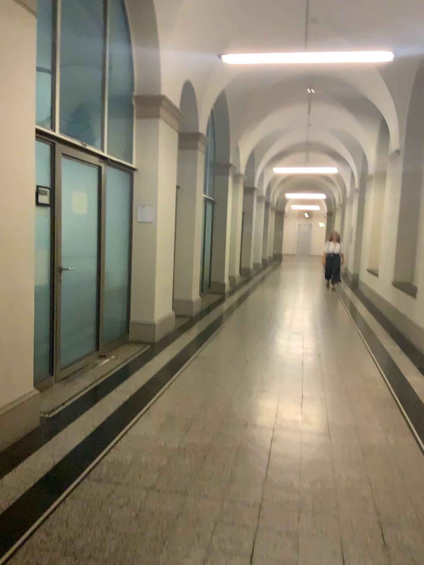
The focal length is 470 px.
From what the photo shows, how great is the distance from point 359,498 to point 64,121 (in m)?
3.95

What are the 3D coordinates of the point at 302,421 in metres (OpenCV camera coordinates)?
(0.69, 1.09, 3.52)

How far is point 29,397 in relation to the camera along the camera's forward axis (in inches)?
125

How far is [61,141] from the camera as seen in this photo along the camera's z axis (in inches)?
165

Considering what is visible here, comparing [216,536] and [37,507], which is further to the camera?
[37,507]

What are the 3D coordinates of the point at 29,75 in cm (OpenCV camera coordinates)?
(-115, -127, 295)

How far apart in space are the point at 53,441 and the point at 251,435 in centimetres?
133

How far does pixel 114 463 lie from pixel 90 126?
355 cm

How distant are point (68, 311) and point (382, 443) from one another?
9.84 ft

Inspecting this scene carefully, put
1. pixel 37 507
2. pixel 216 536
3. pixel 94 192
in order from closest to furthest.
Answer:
pixel 216 536, pixel 37 507, pixel 94 192

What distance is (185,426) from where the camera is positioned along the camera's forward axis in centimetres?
337

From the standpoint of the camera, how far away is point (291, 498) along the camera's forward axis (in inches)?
99.0

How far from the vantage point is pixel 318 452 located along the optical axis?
3.04 metres

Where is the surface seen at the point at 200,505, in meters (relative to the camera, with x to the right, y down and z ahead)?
(-0.05, 1.18, 2.42)

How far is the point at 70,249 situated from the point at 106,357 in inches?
47.8

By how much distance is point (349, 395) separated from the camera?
13.6 feet

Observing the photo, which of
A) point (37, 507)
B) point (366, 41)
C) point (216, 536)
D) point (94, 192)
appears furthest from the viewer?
point (94, 192)

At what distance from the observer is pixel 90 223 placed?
16.3ft

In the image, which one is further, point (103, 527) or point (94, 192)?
point (94, 192)

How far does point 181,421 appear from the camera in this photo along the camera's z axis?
136 inches

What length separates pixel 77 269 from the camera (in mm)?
4715

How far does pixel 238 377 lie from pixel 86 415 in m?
1.53
